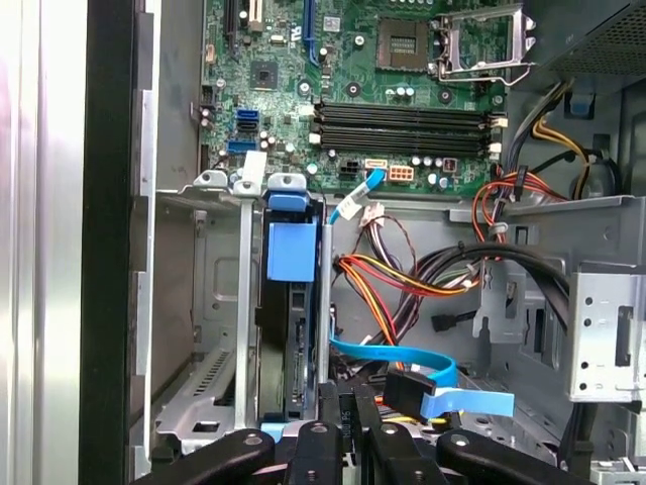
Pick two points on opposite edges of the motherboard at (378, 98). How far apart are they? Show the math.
True span ≈ 24.3 cm
Endpoints: (201, 98), (504, 98)
Span in the image = 504 - 201 = 303 px
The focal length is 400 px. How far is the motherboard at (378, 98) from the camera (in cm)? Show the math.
Distance from the camera = focal length * true span / span in the image = 400 * 24.3 / 303 = 32.1 cm
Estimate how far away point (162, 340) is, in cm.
24.6
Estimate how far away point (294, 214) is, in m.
0.185
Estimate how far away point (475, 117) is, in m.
0.318
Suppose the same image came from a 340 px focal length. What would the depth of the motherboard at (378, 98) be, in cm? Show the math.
Distance from the camera = focal length * true span / span in the image = 340 * 24.3 / 303 = 27.3 cm
